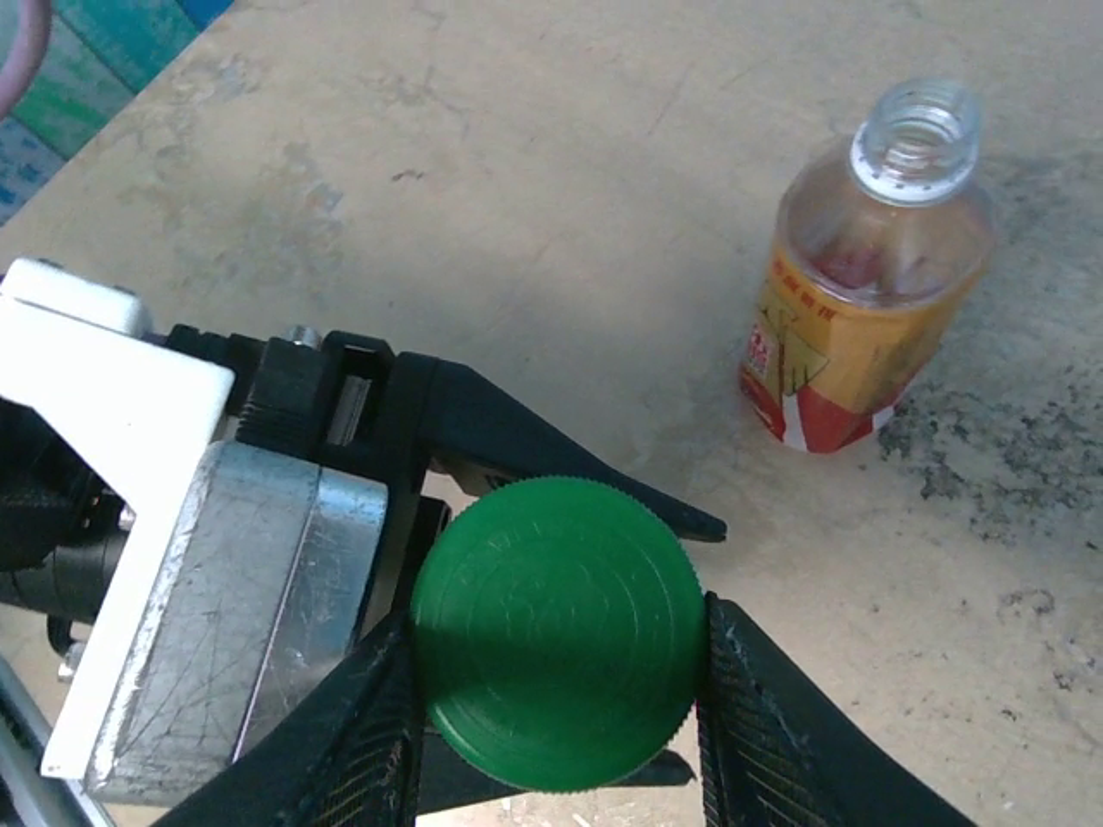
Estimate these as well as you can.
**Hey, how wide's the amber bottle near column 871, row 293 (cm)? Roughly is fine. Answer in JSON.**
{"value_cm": 7}

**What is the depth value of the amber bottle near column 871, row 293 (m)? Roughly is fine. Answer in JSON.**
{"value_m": 0.20}

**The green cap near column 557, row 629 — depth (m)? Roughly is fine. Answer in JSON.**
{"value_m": 0.09}

